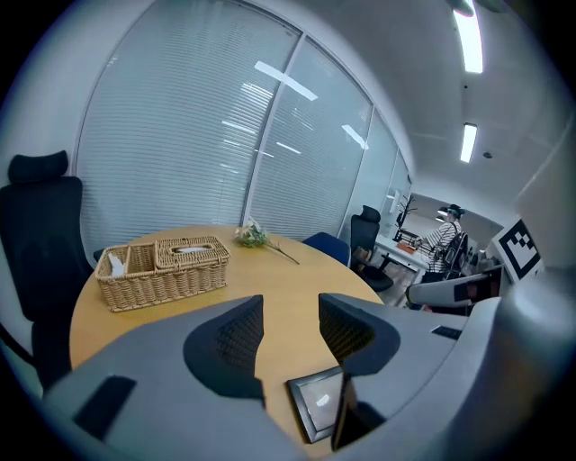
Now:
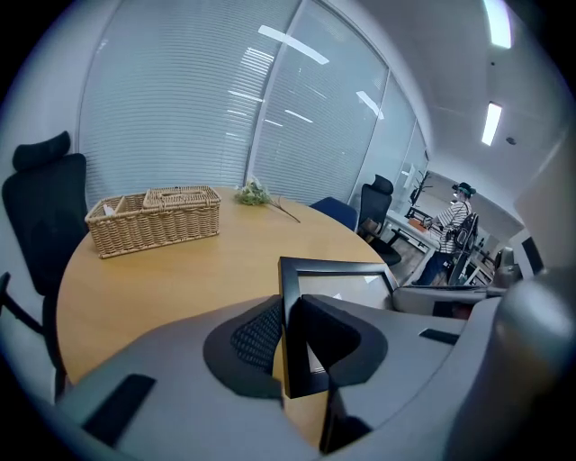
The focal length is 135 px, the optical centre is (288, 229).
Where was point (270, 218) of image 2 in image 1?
[270, 261]
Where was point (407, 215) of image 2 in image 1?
[395, 238]
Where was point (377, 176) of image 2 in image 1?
[365, 207]
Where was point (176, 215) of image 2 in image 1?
[190, 273]
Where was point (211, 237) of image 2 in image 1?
[220, 288]
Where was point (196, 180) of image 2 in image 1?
[196, 214]
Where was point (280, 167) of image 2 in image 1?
[276, 203]
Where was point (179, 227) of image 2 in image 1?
[191, 283]
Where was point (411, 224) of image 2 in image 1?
[400, 248]
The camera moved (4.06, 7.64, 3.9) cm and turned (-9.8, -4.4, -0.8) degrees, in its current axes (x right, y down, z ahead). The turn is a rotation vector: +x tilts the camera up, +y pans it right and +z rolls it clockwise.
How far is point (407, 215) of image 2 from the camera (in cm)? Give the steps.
In image 1: (395, 238)
Lens distortion: too large to triangulate
Estimated depth ~ 219.5 cm
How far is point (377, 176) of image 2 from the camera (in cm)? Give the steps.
In image 1: (365, 207)
Lens distortion: too large to triangulate
Estimated depth ~ 126.0 cm
